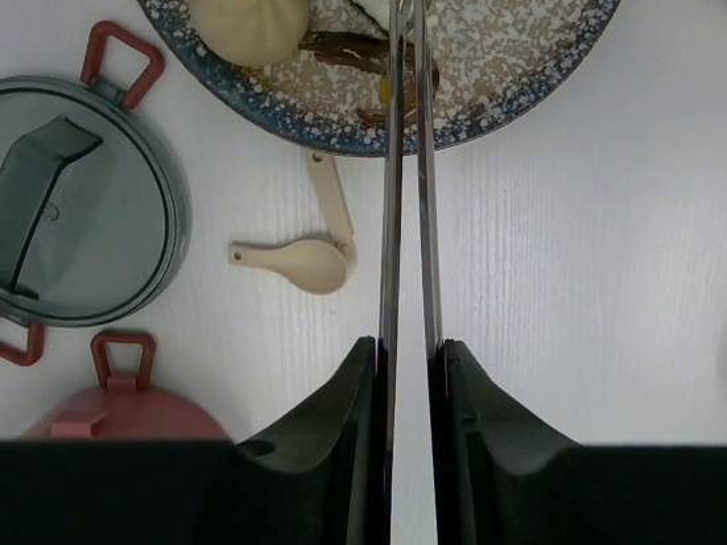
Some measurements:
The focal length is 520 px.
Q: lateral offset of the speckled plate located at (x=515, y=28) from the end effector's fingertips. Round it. Right 5 centimetres.
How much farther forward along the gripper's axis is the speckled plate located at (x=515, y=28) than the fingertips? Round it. 21 centimetres.
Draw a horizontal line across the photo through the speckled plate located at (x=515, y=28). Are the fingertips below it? Yes.
